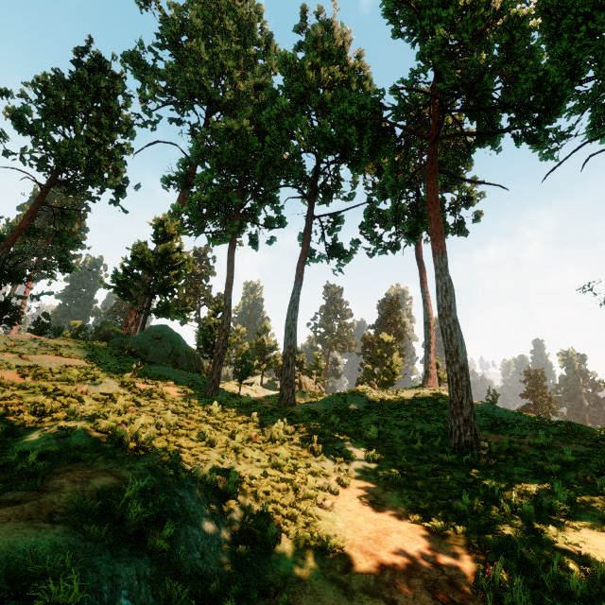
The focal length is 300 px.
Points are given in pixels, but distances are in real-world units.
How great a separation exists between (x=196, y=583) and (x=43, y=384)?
7573 millimetres

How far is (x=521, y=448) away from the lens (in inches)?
402

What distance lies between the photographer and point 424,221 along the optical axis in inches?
673

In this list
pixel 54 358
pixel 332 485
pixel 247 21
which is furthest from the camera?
pixel 247 21

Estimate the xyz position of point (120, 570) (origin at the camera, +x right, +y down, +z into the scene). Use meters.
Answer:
(-1.90, 2.80, 3.16)

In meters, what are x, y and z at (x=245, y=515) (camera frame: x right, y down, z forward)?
(-1.02, 3.79, 5.38)

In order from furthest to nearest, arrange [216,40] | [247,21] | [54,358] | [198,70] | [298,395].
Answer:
[247,21] → [216,40] → [198,70] → [298,395] → [54,358]

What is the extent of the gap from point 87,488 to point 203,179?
16.2m

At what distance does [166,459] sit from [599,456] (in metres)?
11.5

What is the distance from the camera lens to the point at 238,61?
40.8m

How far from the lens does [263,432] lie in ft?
31.3

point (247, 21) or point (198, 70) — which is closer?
point (198, 70)

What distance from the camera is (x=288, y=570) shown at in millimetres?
4762

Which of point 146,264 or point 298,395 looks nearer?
point 298,395

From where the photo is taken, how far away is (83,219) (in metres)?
58.5

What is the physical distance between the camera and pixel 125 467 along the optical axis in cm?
494

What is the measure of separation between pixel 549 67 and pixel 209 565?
1995 centimetres

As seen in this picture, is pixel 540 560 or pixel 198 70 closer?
pixel 540 560

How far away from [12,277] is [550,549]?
36828mm

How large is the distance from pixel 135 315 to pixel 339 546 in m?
32.7

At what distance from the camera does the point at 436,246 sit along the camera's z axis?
42.9 feet

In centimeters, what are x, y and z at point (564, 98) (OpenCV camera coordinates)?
(1188, -922, 1370)

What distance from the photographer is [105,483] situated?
4.38m
